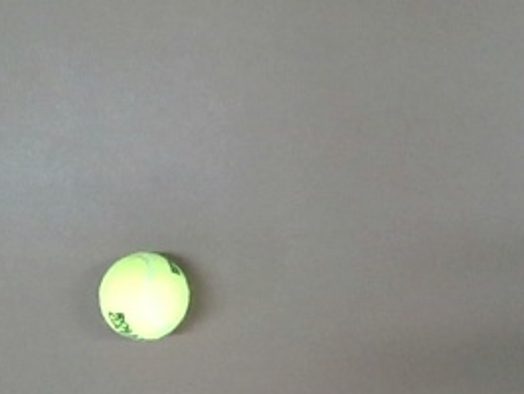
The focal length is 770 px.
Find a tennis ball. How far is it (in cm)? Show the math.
Position in the image: (145, 294)
Opposite edges: (99, 295), (188, 295)
Size in the image = 188 − 99 = 89 px
True size ≈ 6.7 cm
Distance from the camera = focal length × true size / size in the image = 770 × 6.7 / 89 = 58.0 cm
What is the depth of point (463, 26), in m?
0.601
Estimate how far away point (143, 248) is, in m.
0.629
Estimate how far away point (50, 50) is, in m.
0.614
